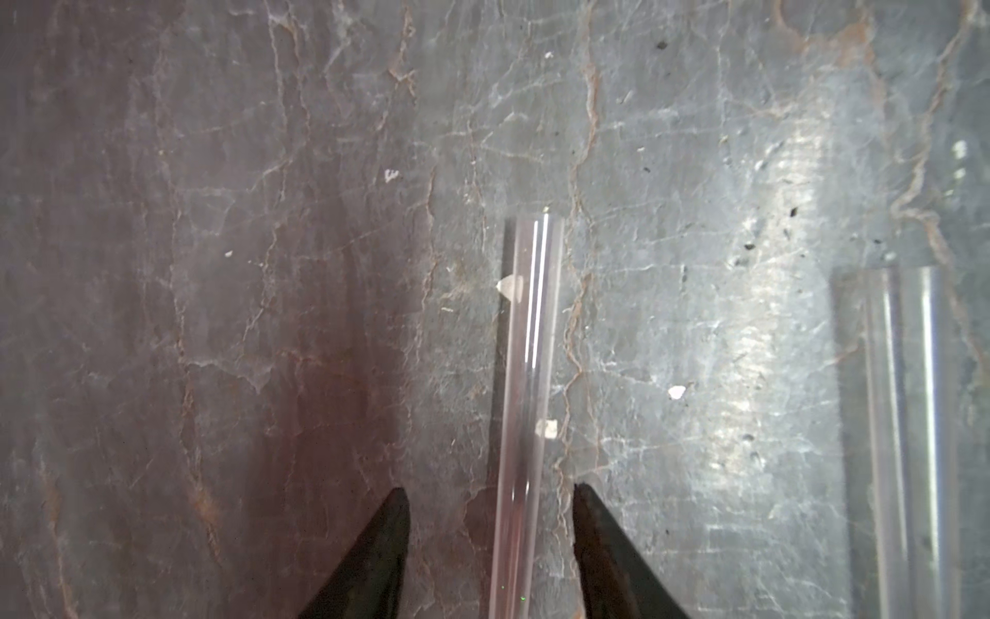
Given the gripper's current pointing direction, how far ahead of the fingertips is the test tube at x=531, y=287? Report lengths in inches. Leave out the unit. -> 2.0
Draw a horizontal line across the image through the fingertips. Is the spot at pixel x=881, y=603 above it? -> no
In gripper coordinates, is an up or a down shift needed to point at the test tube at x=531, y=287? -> up
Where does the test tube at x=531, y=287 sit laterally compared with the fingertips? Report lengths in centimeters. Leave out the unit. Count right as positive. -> 1.3
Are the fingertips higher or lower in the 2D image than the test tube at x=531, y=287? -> lower
